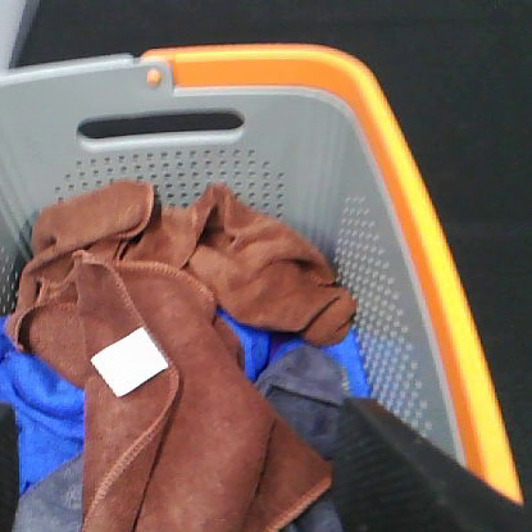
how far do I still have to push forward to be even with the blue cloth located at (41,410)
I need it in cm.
22.4 cm.
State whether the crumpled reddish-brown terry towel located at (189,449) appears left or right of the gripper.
Right.
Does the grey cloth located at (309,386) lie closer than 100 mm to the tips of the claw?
No.
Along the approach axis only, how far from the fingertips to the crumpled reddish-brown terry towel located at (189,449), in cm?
17.5 cm.
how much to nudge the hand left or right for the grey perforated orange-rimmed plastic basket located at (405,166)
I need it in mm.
Right: 118 mm.
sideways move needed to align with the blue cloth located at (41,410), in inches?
Left: 3.0 in.
